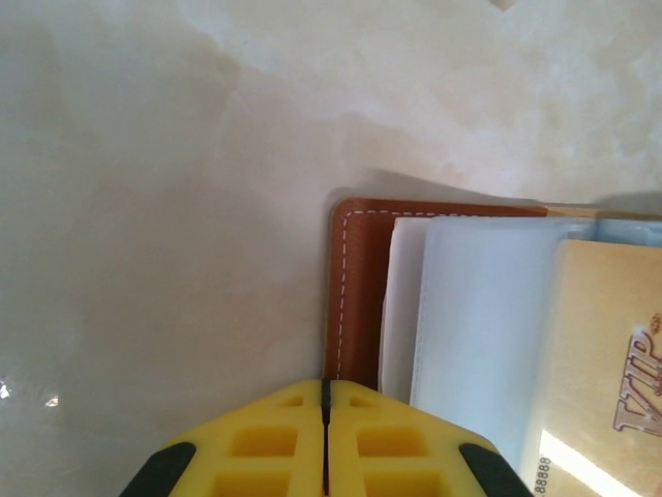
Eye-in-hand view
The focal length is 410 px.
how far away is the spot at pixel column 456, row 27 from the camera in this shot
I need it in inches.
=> 3.6in
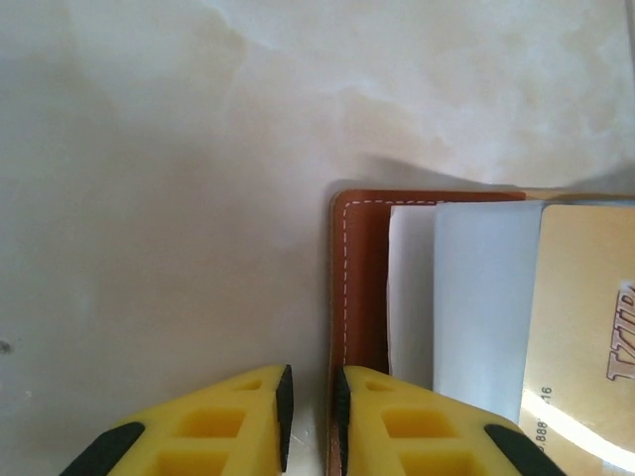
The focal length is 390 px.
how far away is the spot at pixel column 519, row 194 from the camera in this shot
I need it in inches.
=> 4.4in
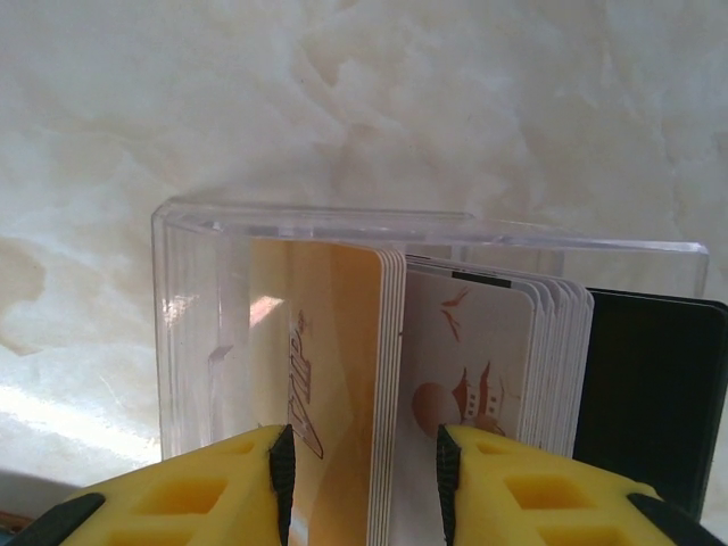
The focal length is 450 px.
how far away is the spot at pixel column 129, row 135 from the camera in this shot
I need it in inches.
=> 4.5in
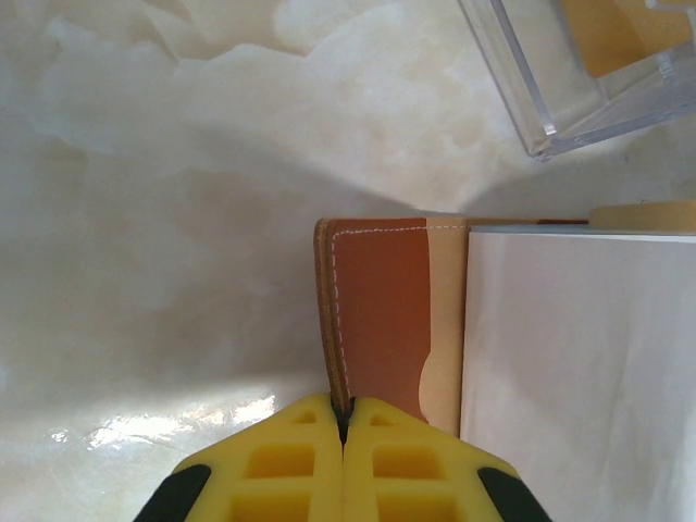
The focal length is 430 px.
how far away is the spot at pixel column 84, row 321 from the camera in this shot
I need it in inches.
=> 4.5in
